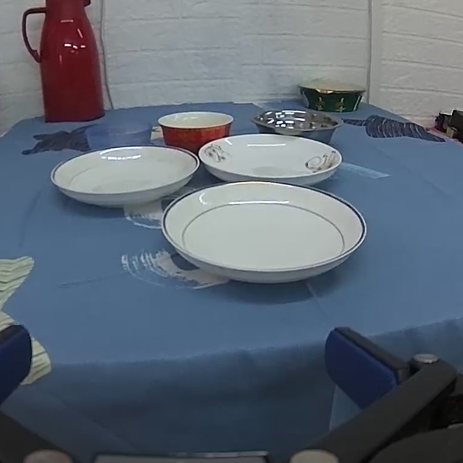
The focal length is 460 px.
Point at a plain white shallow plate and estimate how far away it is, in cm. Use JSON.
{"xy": [252, 231], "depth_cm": 42.6}
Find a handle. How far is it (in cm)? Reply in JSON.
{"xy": [32, 11], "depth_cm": 86.5}
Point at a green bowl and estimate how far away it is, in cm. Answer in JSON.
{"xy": [323, 99], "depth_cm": 96.4}
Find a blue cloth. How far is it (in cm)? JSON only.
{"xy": [164, 360], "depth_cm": 28.0}
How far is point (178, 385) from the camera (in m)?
0.279
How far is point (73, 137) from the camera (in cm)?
82.2
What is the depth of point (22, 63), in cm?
101.0
